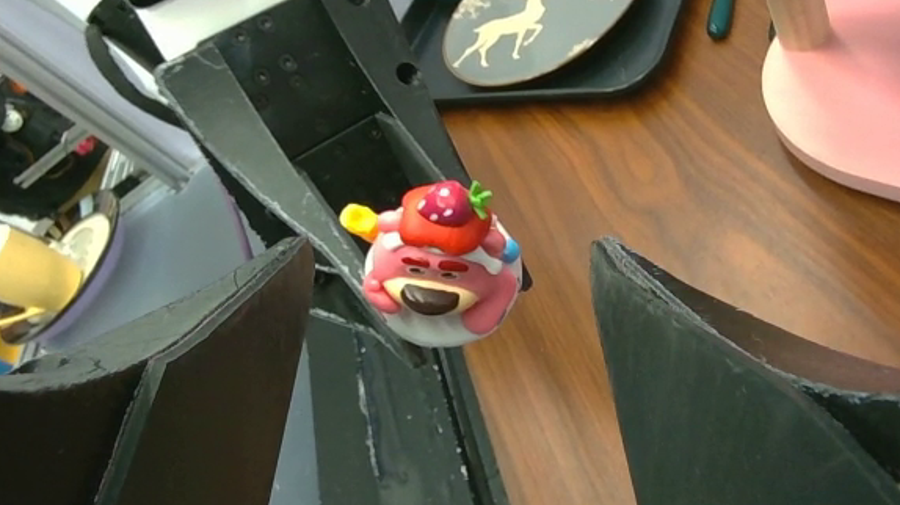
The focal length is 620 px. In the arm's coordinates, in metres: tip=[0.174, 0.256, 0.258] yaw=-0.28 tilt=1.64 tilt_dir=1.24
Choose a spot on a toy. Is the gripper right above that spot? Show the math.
Toy: at (442, 267)
Spot straight below the gripper: (447, 248)
Offset right in the picture ≈ 0.003 m
Offset up in the picture ≈ -0.011 m
Picture right, in the arm's axes = (cos(yaw), sin(yaw)) = (cos(-0.28), sin(-0.28)) = (0.961, -0.276)
Picture up, in the arm's axes = (-sin(yaw), cos(yaw)) = (0.276, 0.961)
Move = offset right × picture right + offset up × picture up = 0.003 × (0.961, -0.276) + (-0.011) × (0.276, 0.961) = (0.000, -0.011) m
Goal = tip + move = (0.174, 0.256) + (0.000, -0.011) = (0.174, 0.245) m
Length of the move = √(0.000² + (-0.011)²) = 0.011 m
Lined up (within 0.02 m)? 0.011 < 0.02, so yes
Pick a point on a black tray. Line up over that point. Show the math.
Black tray: at (626, 58)
Spot straight below the gripper: (447, 248)
Offset right in the picture ≈ 0.029 m
Offset up in the picture ≈ 0.331 m
Picture right, in the arm's axes = (cos(yaw), sin(yaw)) = (cos(-0.28), sin(-0.28)) = (0.961, -0.276)
Picture up, in the arm's axes = (-sin(yaw), cos(yaw)) = (0.276, 0.961)
Move = offset right × picture right + offset up × picture up = 0.029 × (0.961, -0.276) + 0.331 × (0.276, 0.961) = (0.119, 0.310) m
Goal = tip + move = (0.174, 0.256) + (0.119, 0.310) = (0.293, 0.566) m
Length of the move = √(0.119² + 0.310²) = 0.332 m
Lined up to begin with (within 0.02 m)? 0.332 ≥ 0.02, so no
